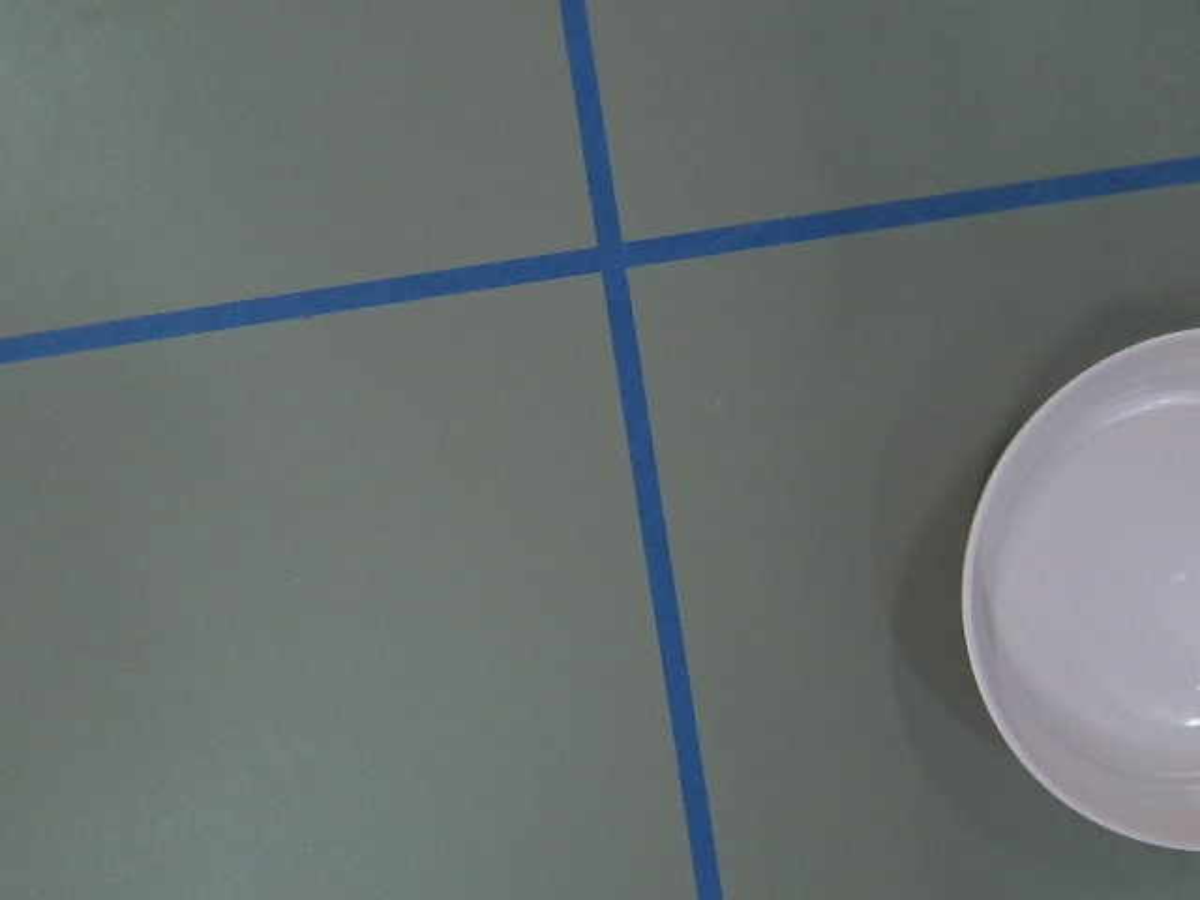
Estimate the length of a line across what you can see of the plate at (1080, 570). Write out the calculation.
Actual size ≈ 16.8 cm
Opposite edges: (1080, 375), (1080, 812)
Size in the image = 812 − 375 = 437 px
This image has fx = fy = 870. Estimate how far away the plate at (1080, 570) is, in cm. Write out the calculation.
Distance = focal length × actual size ÷ size in the image = 870 × 16.8 ÷ 437 = 33.4 cm
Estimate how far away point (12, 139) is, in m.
0.351
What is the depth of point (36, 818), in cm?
36.5
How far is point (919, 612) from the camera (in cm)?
35.8
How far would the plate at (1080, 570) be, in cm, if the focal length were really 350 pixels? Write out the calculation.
Distance = focal length × actual size ÷ size in the image = 350 × 16.8 ÷ 437 = 13.5 cm
